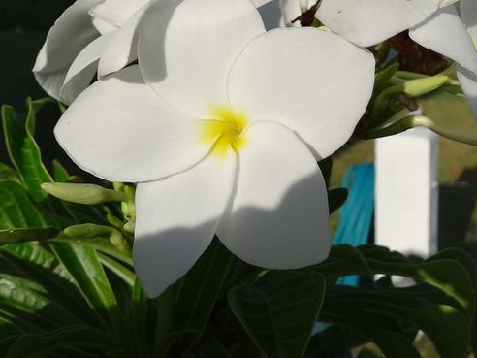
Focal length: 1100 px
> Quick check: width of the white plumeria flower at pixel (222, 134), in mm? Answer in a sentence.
To grasp the white plumeria flower at pixel (222, 134), the gripper must open about 84 millimeters.
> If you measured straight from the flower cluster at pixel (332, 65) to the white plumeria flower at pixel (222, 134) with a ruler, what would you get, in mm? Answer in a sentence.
The Euclidean distance from the flower cluster at pixel (332, 65) to the white plumeria flower at pixel (222, 134) measures 39 millimeters.
